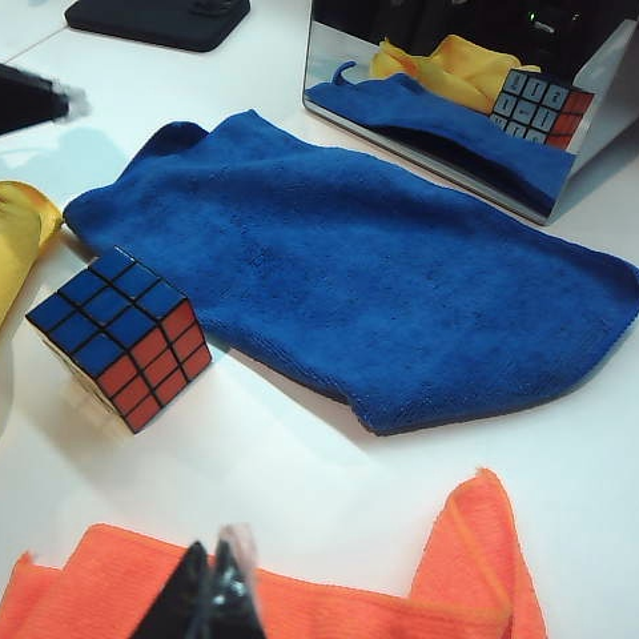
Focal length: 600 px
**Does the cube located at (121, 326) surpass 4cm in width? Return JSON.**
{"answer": true}

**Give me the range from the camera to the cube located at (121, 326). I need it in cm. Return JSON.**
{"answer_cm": 27.8}

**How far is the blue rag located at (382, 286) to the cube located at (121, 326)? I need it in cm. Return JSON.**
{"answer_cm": 14.4}

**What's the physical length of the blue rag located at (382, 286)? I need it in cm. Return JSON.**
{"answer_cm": 30.0}

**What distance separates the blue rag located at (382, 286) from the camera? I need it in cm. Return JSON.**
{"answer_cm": 33.6}

